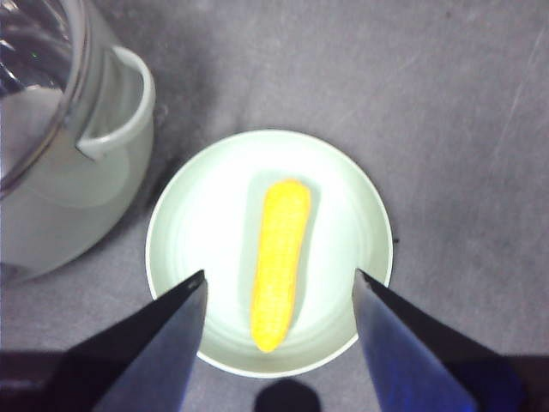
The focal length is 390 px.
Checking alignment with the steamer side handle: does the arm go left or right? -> Left.
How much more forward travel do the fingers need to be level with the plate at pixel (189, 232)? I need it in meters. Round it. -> 0.19 meters.
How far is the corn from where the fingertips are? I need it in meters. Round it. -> 0.17 meters.
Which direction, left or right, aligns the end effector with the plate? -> Left.
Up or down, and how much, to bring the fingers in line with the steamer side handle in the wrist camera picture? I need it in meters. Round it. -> 0.05 meters up.
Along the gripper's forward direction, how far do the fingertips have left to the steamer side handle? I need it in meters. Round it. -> 0.14 meters.
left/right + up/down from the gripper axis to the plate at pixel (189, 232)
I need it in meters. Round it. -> 0.08 meters left / 0.07 meters down.
